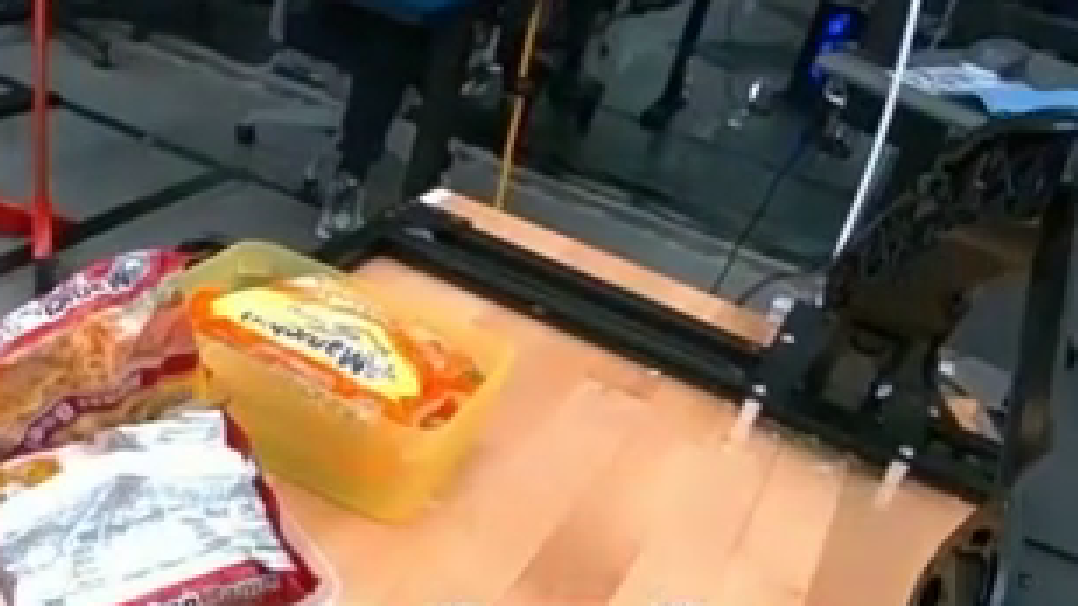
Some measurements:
In the picture, is moving to the orange plastic noodle packet at <369, 355> from the centre a move away from or towards the right edge?
Answer:
away from
Tapping the orange plastic noodle packet at <369, 355> on its left edge sends it which way, toward the centre or away from the centre of the image?
Answer:
toward the centre
